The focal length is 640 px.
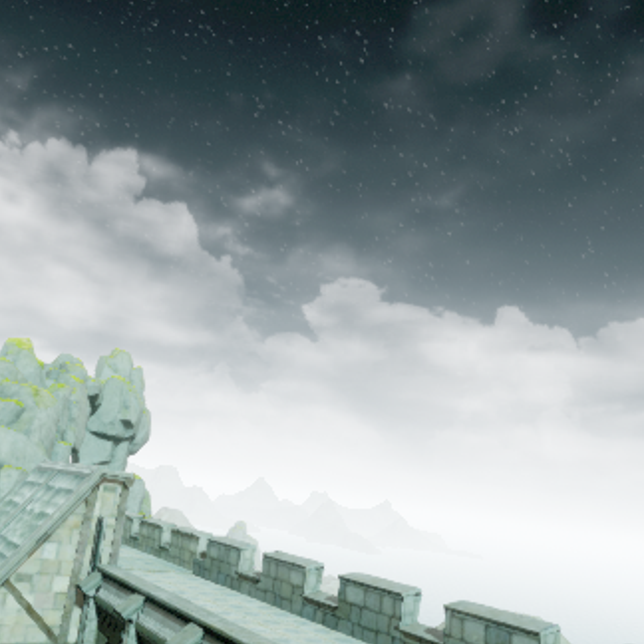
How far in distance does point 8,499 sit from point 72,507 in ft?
25.1

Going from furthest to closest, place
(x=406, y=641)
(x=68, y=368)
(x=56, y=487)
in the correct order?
1. (x=68, y=368)
2. (x=56, y=487)
3. (x=406, y=641)

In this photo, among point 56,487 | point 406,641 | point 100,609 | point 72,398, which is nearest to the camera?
point 406,641

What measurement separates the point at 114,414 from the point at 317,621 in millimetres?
40478

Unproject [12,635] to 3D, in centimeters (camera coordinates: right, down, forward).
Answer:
(-1018, 1049, 1882)

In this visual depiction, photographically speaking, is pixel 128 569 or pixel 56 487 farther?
pixel 56 487

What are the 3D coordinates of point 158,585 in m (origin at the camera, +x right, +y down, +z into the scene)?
(-5.28, 8.62, 19.02)

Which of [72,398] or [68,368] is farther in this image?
[68,368]

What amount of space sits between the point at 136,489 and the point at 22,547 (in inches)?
1568

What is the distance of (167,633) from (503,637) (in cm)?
852

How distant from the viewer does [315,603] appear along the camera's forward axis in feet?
56.4

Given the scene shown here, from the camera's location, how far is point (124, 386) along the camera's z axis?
54760mm

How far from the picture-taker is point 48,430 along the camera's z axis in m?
36.6

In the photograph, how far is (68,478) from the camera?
23042 millimetres

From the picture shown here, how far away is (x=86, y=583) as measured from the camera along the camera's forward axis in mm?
19967

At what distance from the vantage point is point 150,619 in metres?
16.9

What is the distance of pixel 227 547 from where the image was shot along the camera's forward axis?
2133cm

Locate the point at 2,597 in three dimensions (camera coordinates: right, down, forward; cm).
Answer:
(-1049, 923, 1886)

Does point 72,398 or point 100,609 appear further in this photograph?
point 72,398

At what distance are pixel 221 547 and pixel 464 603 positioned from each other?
10.2 meters

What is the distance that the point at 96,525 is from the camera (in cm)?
2117

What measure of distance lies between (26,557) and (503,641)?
15031mm

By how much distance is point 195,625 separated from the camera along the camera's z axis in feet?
48.8
